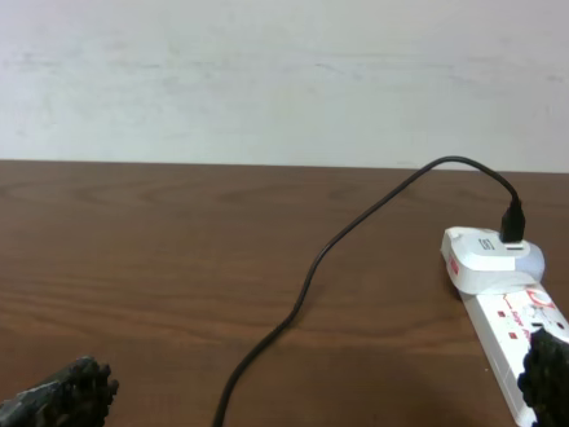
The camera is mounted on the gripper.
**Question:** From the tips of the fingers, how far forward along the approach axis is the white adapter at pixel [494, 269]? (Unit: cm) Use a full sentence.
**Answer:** Moving straight along its axis, the tool tip reaches the level of the white adapter at pixel [494, 269] after 20.8 cm.

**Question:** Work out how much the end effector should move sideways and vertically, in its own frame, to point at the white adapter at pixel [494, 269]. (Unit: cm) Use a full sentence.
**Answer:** To center the white adapter at pixel [494, 269] on the tool axis, the gripper moves 14.7 cm to the right and 8.9 cm down.

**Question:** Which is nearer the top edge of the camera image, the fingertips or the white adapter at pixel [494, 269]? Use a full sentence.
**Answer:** The white adapter at pixel [494, 269] is nearer the top of the camera image than the fingertips.

